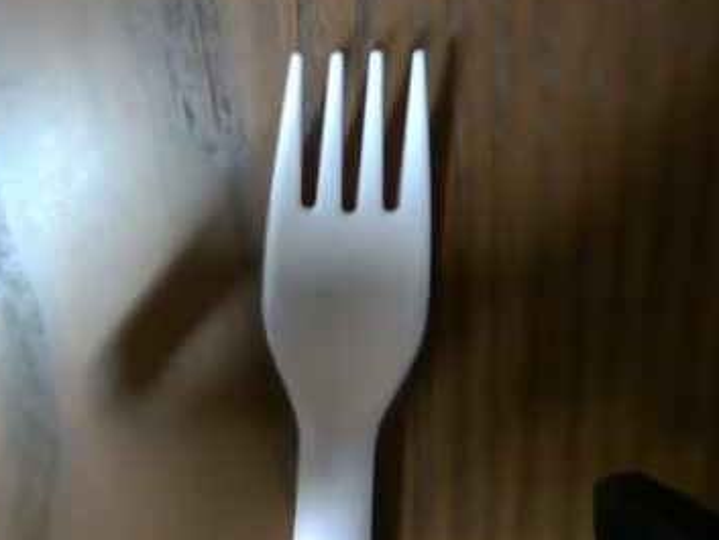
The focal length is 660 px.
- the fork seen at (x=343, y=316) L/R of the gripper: Right.
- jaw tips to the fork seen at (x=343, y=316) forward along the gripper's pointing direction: 2.7cm.
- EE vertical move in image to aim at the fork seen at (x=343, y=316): Up.
